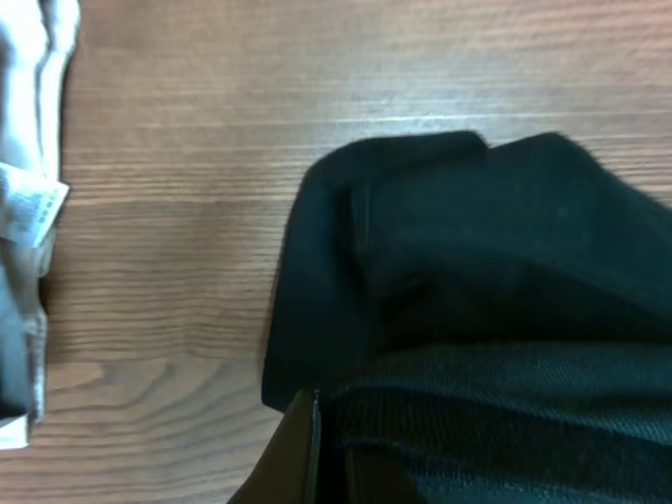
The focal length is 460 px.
the depth at the spot at pixel (24, 356)?
1: 378mm
2: 202mm
-> 2
Quick one: depth of the spot at pixel (214, 273)?
1: 255mm
2: 164mm
-> 1
Range to the spot at pixel (632, 238)?
1: 52mm
2: 244mm
3: 87mm
4: 146mm
-> 2
From where this photo was taken, how far away is the spot at pixel (70, 374)?
1: 56mm
2: 254mm
3: 119mm
4: 26mm
-> 2
Depth estimate for the spot at pixel (539, 294), please.
1: 244mm
2: 510mm
-> 1
